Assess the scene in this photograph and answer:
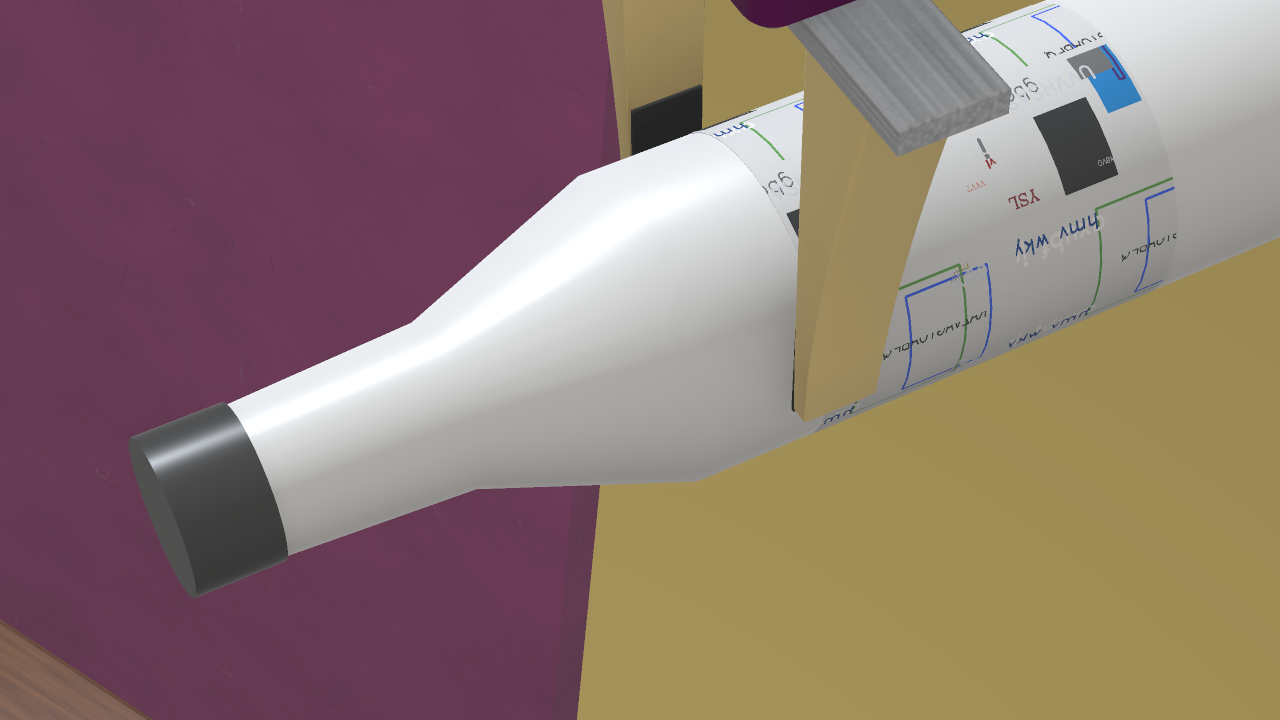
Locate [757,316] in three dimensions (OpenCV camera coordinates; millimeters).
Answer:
(21, -8, 489)

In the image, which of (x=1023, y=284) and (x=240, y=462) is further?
(x=1023, y=284)

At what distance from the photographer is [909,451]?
1783mm

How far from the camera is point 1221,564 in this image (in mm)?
1744

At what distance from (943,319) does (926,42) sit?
93 mm

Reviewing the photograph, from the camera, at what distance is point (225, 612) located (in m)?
1.275

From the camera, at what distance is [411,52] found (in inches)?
36.23

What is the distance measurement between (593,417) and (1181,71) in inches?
5.07

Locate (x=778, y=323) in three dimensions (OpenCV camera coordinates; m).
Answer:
(0.024, -0.006, 0.491)

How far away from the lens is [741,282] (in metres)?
0.489

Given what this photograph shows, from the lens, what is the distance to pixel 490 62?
89.9cm

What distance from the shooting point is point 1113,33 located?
52.1 cm

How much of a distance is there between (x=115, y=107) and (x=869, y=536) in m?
0.794

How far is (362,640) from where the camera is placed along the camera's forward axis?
3.982 feet

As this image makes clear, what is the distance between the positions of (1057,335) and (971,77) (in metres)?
1.453

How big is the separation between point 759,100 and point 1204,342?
355 mm

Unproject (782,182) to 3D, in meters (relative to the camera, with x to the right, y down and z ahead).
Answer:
(0.025, -0.031, 0.497)

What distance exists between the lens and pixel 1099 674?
1686 mm

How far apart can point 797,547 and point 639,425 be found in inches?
49.08
